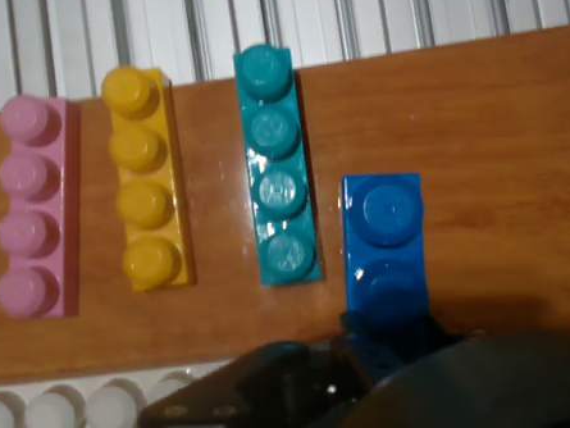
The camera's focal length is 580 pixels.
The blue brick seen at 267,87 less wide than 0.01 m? Nope
